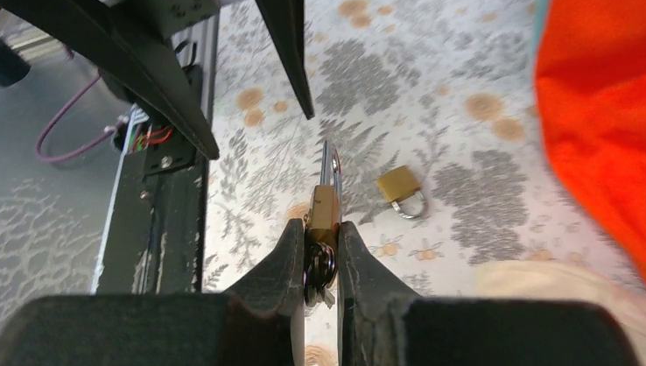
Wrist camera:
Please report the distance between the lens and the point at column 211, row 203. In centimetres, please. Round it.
45 centimetres.

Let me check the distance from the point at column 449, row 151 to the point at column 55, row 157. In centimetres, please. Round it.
56 centimetres.

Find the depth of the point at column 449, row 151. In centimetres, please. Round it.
40 centimetres.

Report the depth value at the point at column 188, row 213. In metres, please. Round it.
0.45 metres.

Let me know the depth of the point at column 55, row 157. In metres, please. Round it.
0.57 metres.

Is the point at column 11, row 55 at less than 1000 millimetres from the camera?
Yes.

